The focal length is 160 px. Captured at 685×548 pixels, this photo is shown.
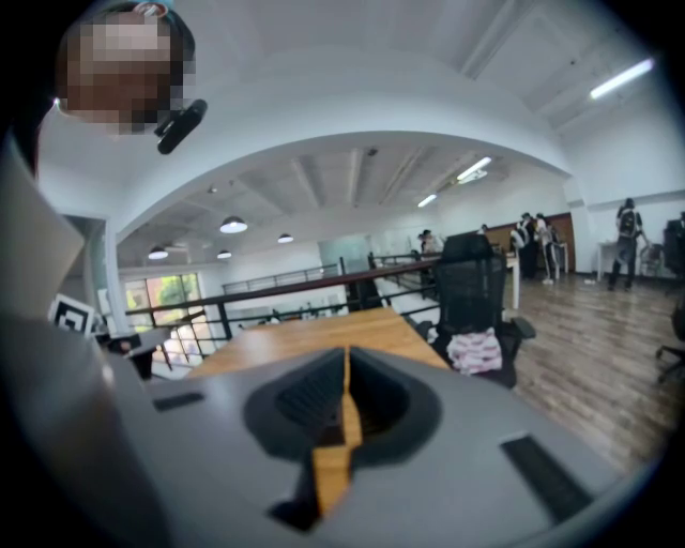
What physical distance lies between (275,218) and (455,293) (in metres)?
7.02

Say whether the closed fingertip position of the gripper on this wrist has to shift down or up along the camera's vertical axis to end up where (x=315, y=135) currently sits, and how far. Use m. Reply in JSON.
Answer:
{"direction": "up", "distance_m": 1.169}

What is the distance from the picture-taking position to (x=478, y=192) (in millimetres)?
3917

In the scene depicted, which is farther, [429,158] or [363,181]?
[363,181]

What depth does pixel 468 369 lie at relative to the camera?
607 mm

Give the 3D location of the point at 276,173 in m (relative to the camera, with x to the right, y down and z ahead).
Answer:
(-1.897, -2.519, 3.775)

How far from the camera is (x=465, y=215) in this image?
15.003 feet

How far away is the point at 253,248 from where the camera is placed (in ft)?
21.05

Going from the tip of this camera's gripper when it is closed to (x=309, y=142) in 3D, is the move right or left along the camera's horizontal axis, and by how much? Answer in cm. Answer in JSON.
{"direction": "left", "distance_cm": 31.6}

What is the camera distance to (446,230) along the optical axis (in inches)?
216.00

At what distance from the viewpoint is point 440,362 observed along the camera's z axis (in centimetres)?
41.7

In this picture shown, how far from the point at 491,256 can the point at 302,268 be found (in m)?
6.47

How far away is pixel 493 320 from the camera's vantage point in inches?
31.91

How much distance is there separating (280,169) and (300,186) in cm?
112.3

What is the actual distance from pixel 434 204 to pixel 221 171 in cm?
706.3

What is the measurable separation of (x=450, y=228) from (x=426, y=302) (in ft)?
13.12

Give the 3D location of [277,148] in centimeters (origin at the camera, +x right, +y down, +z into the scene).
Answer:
(-60.1, -103.3, 114.3)

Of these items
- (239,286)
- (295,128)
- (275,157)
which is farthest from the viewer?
(239,286)

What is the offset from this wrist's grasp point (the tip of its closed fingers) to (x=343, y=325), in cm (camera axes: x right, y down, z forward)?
(-1.6, 26.4, 73.7)

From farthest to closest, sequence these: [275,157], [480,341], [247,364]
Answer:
[275,157] > [480,341] > [247,364]

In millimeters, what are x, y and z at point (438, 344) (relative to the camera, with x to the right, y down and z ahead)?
(626, 528, 961)

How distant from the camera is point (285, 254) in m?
6.59

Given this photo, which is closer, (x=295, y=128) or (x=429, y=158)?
(x=295, y=128)

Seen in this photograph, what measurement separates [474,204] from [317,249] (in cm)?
598.6

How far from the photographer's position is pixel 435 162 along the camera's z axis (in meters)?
3.71

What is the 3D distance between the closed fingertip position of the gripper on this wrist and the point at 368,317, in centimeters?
83.7

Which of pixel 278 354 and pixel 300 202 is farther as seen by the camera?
pixel 300 202
